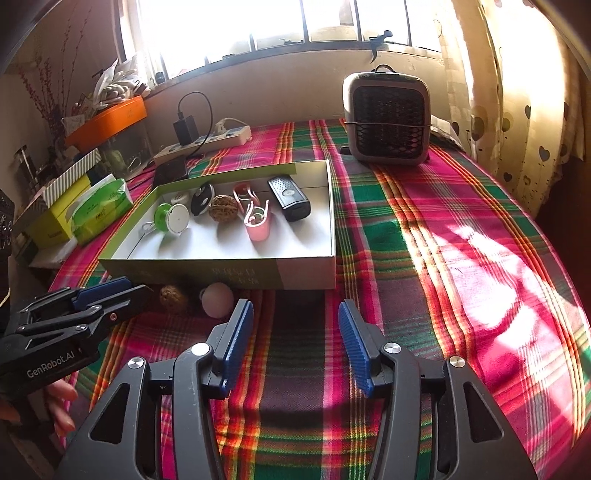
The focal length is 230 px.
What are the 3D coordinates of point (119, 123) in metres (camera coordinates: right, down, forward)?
(-0.458, -0.328, 0.397)

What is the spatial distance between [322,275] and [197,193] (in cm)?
18.9

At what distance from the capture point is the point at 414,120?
0.228 meters

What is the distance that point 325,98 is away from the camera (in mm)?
503

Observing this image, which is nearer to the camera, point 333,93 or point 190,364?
point 190,364

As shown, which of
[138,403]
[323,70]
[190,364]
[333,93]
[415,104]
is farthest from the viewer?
[333,93]

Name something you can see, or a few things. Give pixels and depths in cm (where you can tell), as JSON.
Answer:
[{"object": "window", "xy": [258, 26]}, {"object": "tablecloth", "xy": [480, 266], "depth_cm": 15.1}]

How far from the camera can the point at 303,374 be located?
12.3cm

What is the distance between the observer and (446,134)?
327mm

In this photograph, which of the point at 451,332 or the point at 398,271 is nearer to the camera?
the point at 451,332

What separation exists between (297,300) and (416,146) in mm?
252

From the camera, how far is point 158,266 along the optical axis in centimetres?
16.4

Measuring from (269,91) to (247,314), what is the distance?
1.963ft

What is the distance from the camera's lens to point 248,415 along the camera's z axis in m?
0.107

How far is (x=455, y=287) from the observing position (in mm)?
144

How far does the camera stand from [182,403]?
0.155 ft

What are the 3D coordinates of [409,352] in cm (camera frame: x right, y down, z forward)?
(4.3, 3.9, 7.0)

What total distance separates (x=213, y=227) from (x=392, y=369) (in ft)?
0.728
